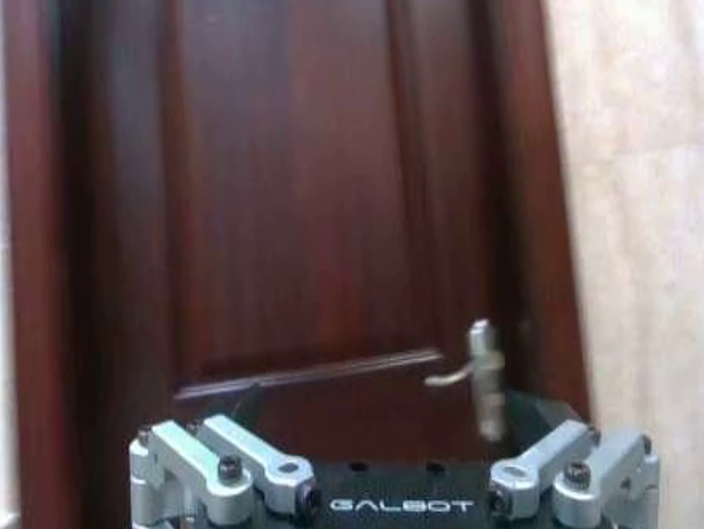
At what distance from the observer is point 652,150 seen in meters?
0.797

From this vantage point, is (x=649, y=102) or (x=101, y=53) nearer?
(x=649, y=102)

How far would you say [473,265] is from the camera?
883 mm

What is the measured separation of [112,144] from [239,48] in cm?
25.1

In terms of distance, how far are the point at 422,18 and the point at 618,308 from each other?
0.489 metres

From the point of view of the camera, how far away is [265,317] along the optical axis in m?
0.880

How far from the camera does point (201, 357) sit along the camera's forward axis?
0.874m

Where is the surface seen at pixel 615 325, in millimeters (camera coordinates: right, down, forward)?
(401, 69, 782)

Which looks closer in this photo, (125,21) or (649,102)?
(649,102)

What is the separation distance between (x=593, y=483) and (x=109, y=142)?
0.918 metres

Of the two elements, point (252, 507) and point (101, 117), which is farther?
point (101, 117)

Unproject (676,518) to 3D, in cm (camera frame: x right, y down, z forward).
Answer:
(48.1, 28.1, 77.1)

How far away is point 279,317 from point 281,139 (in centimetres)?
23.1

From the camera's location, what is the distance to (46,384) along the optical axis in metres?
0.746

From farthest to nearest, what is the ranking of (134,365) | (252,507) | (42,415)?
(134,365) > (42,415) > (252,507)

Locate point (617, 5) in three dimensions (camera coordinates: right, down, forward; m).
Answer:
(0.429, -0.314, 0.812)

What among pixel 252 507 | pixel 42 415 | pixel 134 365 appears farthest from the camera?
pixel 134 365

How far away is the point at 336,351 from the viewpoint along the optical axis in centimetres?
87.9

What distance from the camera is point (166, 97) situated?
899mm

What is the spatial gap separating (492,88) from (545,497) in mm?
800

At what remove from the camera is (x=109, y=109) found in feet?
2.932

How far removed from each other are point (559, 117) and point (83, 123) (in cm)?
77.8

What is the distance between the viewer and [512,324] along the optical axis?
0.857 metres
